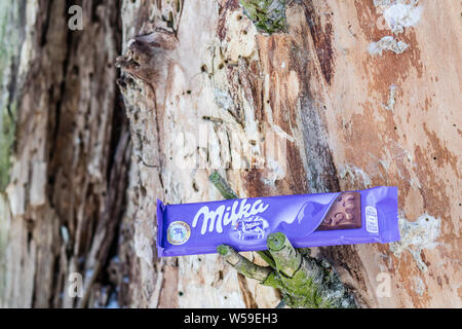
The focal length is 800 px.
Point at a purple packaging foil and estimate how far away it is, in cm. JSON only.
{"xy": [278, 218], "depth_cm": 51.5}
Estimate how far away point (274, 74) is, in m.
0.540
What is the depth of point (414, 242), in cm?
52.3
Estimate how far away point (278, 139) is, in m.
0.548
